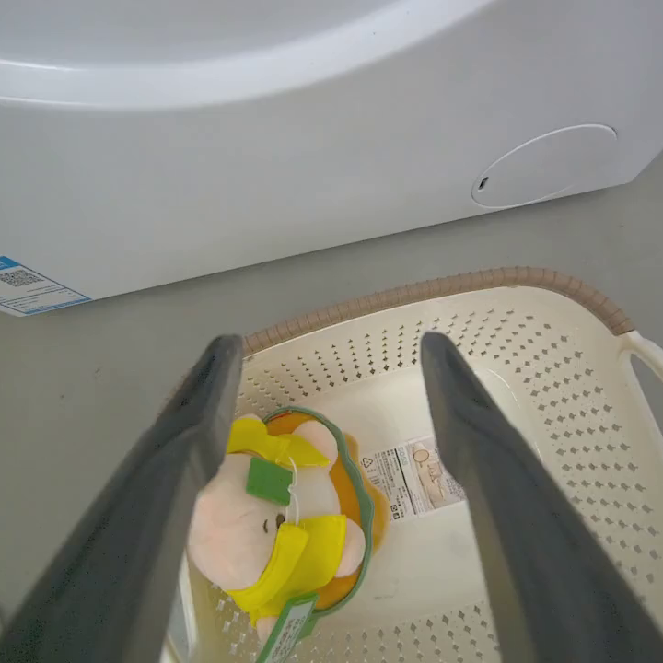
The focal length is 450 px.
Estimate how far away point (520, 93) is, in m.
0.27
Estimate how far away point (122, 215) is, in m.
0.31
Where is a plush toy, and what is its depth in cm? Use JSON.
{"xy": [277, 549], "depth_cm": 25.5}
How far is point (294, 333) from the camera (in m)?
0.29
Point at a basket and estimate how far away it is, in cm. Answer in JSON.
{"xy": [548, 342], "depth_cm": 31.8}
